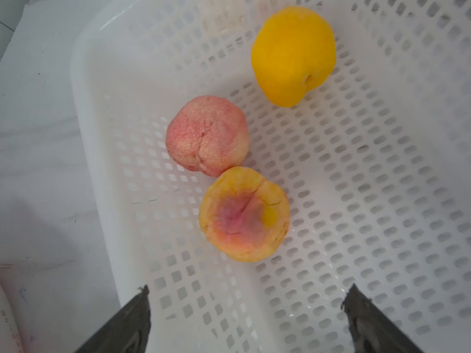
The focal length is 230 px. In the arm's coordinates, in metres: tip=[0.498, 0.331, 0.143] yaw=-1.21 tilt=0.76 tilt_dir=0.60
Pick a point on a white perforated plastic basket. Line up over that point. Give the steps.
White perforated plastic basket: at (423, 160)
Spot straight below the gripper: (278, 272)
Gap right in the picture ≈ 0.129 m
Gap up in the picture ≈ 0.089 m
Picture right, in the arm's axes = (cos(yaw), sin(yaw)) = (cos(-1.21), sin(-1.21)) = (0.353, -0.936)
Picture up, in the arm's axes = (-sin(yaw), cos(yaw)) = (0.936, 0.353)
Move = gap right * picture right + gap up * picture up = 0.129 * (0.353, -0.936) + 0.089 * (0.936, 0.353) = (0.129, -0.089) m
Goal = tip + move = (0.498, 0.331) + (0.129, -0.089) = (0.627, 0.242) m
Distance to move = sqrt(0.129^2 + (-0.089)^2) = 0.157 m
Lined up already (within 0.02 m)? 0.157 >= 0.02, so no
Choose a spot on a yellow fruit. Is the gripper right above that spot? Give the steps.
Yellow fruit: at (294, 48)
Spot straight below the gripper: (278, 272)
Gap right in the picture ≈ 0.025 m
Gap up in the picture ≈ 0.165 m
Picture right, in the arm's axes = (cos(yaw), sin(yaw)) = (cos(-1.21), sin(-1.21)) = (0.353, -0.936)
Picture up, in the arm's axes = (-sin(yaw), cos(yaw)) = (0.936, 0.353)
Move = gap right * picture right + gap up * picture up = 0.025 * (0.353, -0.936) + 0.165 * (0.936, 0.353) = (0.163, 0.035) m
Goal = tip + move = (0.498, 0.331) + (0.163, 0.035) = (0.661, 0.366) m
Distance to move = sqrt(0.163^2 + 0.035^2) = 0.167 m
Lined up (within 0.02 m)? 0.167 >= 0.02, so no
